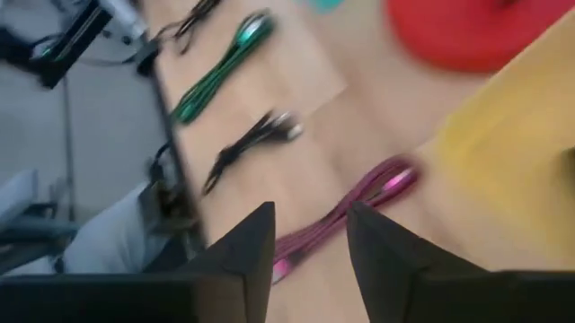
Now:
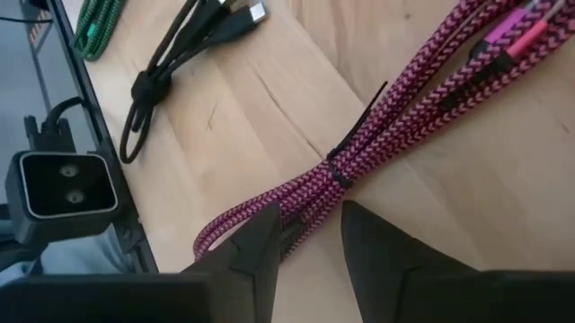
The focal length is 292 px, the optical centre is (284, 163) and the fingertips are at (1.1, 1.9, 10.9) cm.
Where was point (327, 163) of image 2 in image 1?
[324, 222]
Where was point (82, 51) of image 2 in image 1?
[178, 118]
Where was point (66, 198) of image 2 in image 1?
[169, 212]
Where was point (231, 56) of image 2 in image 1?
[276, 150]
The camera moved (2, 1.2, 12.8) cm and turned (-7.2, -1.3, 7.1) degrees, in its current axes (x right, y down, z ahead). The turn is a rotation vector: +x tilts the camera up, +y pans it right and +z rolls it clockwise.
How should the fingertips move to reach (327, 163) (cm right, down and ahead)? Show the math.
Match in image 1: (324, 222)
Lens distortion: small
With the camera's turn undone = (324, 222) rotated by (7.2, 1.3, -7.1) degrees = (335, 179)
Parallax in y = 179 - 163 = 16 px
Pixels from centre = 179 - 163 = 16 px
Depth = (focal length * move down - pixels from centre * move ahead) / parallax = (292 * 1.2 - 16 * 12.8) / 16 = (350.4 - 204.8) / 16 = 145.6 / 16 = 9.1 cm
Right of the camera = (x - centre x) * depth / focal length = (327 - 284) * 9.1 / 292 = 1.3 cm
Down from the camera = (y - centre y) * depth / focal length = (163 - 163) * 9.1 / 292 = 0.0 cm
From the fingertips = (right, down, depth) - fingertips = (1.3, 0.0, 9.1) - (1.1, 1.9, 10.9) = (0.2, -1.9, -1.8) cm
Is that point where the fingertips would close? no
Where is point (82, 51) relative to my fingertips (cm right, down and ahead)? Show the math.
Match in image 1: (178, 118)
Lens distortion: small
With the camera's turn undone = (178, 118) rotated by (7.2, 1.3, -7.1) degrees = (176, 94)
Parallax in x = 176 - 82 = 94 px
Pixels from centre = 176 - 284 = -108 px
Depth = (focal length * move right - pixels from centre * move ahead) / parallax = (292 * 2 - (-108) * 12.8) / 94 = (584 - (-1382.4)) / 94 = 1966.4 / 94 = 20.9 cm
Right of the camera: about -14.7 cm
Down from the camera: about -8.1 cm
From the fingertips = (right, down, depth) - fingertips = (-14.7, -8.1, 20.9) - (1.1, 1.9, 10.9) = (-15.8, -10.0, 10.0) cm
Is that point where the fingertips would close? no
